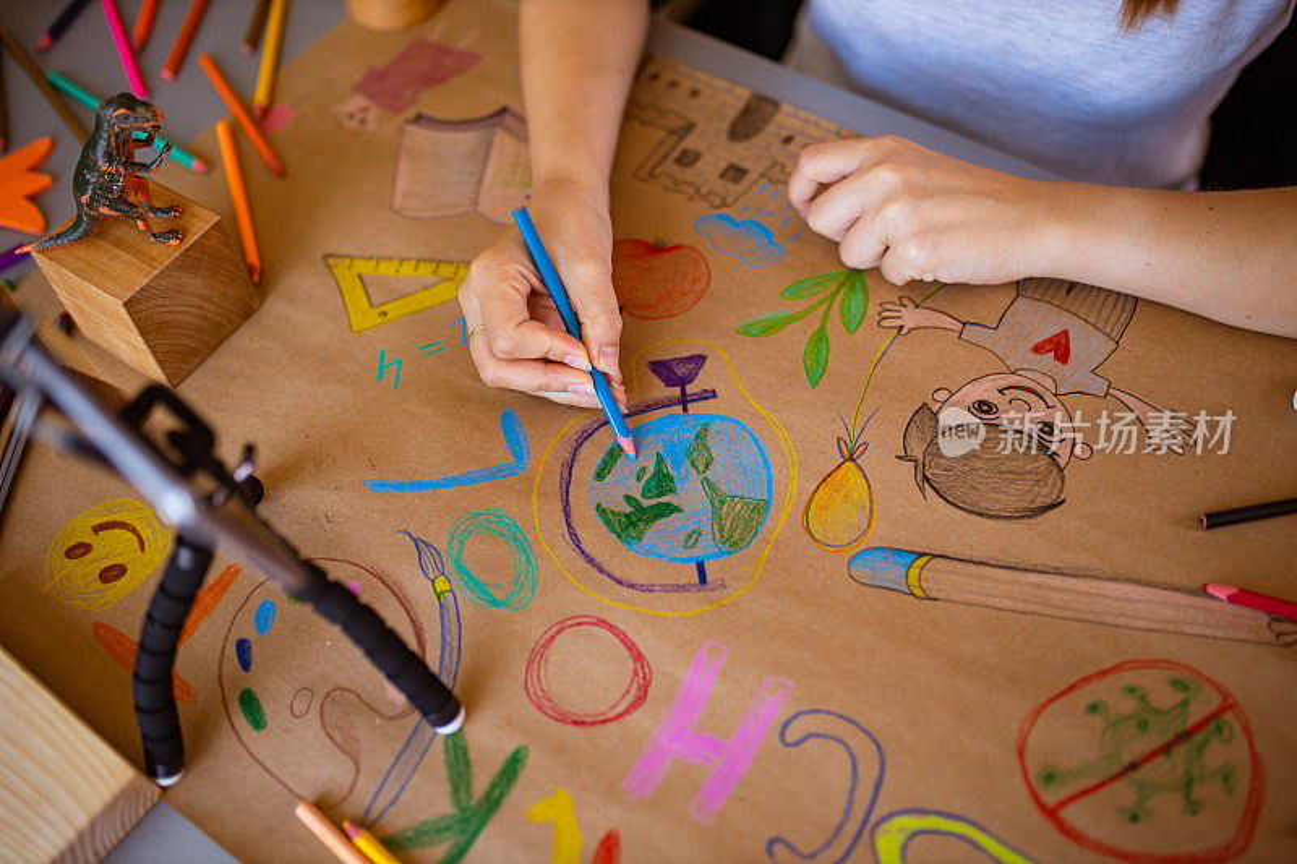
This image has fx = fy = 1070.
### Order the wooden block at (154, 289) and the green colored pencil at (94, 104) by distance to the camera: which is closest?
[A] the green colored pencil
[B] the wooden block
[B] the wooden block

### the black tripod grip at (164, 662) broader than 3 cm
[A] Yes
[B] No
[B] No

### Could you estimate how far the blue colored pencil at (573, 325) is from the camera?
[A] 64 cm
[B] 36 cm
[C] 20 cm
[A] 64 cm

### How far does the blue colored pencil at (573, 325) sit from the green colored pencil at (94, 104)?
[A] 79 cm
[B] 44 cm
[B] 44 cm

